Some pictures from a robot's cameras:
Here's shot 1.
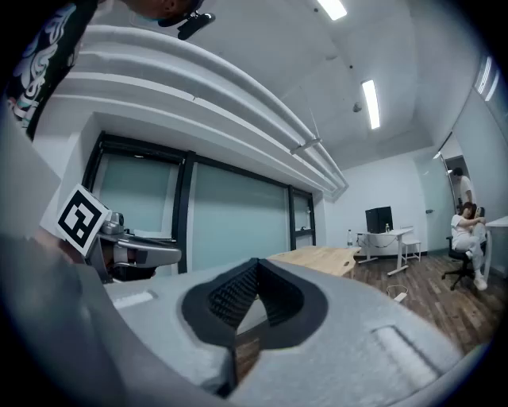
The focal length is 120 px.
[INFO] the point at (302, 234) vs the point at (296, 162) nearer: The point at (296, 162)
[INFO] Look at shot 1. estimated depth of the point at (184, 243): 3.0 feet
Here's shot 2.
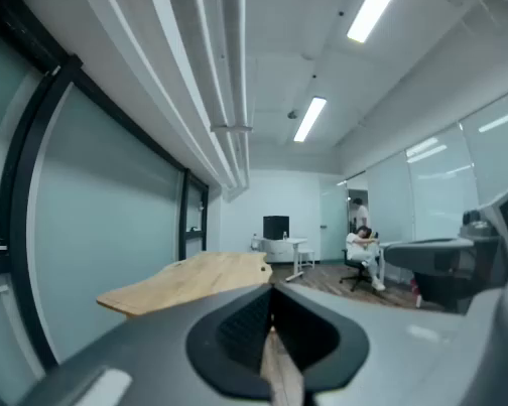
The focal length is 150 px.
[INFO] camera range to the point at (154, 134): 3.7 feet
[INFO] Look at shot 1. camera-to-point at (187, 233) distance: 3.4 feet
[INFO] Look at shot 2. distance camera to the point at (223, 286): 2.4 feet
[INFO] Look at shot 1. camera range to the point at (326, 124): 7.9 feet
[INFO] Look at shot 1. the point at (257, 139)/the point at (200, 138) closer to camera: The point at (200, 138)
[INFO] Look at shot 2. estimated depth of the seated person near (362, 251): 6.8 feet
